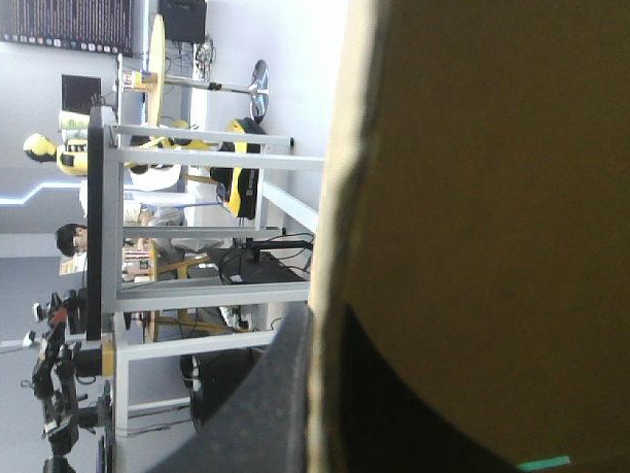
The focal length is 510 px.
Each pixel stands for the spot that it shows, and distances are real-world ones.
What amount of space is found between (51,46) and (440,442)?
19.901ft

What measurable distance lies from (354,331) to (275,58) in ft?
11.643

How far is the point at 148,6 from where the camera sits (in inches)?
207.85

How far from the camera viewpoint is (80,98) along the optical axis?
17.526 ft

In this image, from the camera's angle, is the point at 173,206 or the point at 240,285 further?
the point at 173,206

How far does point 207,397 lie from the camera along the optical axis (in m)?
2.451

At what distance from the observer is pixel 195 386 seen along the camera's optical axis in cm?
251.2

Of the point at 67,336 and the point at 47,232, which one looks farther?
the point at 47,232

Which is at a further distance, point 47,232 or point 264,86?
point 47,232

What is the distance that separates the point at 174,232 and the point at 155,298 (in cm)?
97.3

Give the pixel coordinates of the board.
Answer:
(504,193)

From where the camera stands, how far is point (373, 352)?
3.68 inches

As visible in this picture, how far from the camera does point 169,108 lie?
5.105 m

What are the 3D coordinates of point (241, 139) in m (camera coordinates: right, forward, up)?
(-0.456, 3.126, 0.601)

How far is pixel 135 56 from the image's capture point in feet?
17.863

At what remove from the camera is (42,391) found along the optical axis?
207.2cm

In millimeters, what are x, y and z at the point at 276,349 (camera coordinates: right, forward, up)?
(-7, 96, -21)

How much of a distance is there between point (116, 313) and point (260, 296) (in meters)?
0.602
